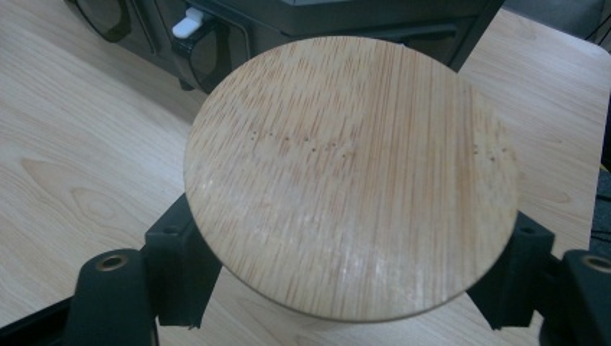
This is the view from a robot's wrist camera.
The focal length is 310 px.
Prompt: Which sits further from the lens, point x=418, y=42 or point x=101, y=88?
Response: The more distant is point x=101, y=88.

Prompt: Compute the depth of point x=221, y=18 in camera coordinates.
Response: Approximately 19.3 cm.

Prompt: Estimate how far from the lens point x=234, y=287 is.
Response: 22.5 cm or so.

